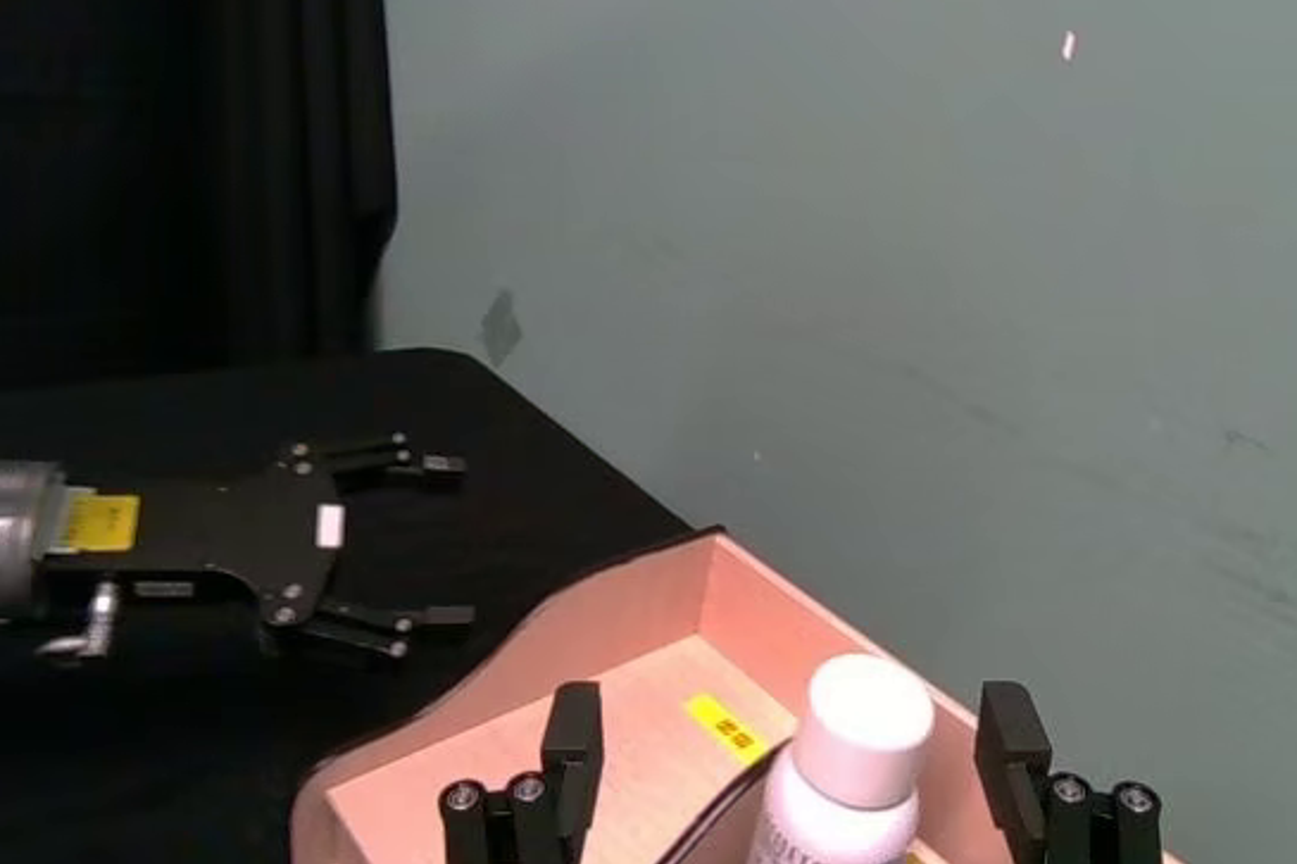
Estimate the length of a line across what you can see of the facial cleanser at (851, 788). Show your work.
Actual size ≈ 4.2 cm
Opposite edges: (772, 767), (919, 806)
Apparent size = √((919 − 772)² + (806 − 767)²) = 152 px
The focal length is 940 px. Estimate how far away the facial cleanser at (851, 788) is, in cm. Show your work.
Depth = focal length × actual size / apparent size = 940 × 4.2 / 152 = 26.0 cm
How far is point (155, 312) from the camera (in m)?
1.024
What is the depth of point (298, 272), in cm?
102.7
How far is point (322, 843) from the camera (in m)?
0.335
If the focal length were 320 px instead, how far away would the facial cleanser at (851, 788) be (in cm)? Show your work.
Depth = focal length × actual size / apparent size = 320 × 4.2 / 152 = 8.8 cm
